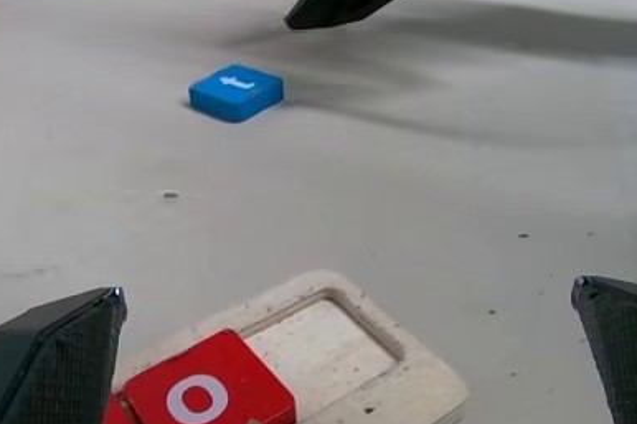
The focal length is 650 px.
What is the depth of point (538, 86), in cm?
29.9
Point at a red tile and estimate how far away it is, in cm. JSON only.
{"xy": [212, 401], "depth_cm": 15.2}
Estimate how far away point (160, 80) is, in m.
0.313
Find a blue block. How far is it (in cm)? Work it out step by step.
Location: (236, 91)
Opposite edges: (202, 111), (270, 74)
Size in pixels = √((270 - 202)² + (111 - 74)²) = 77 px
Actual size ≈ 3.4 cm
Distance from the camera = focal length × actual size / size in pixels = 650 × 3.4 / 77 = 28.7 cm
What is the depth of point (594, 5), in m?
0.383
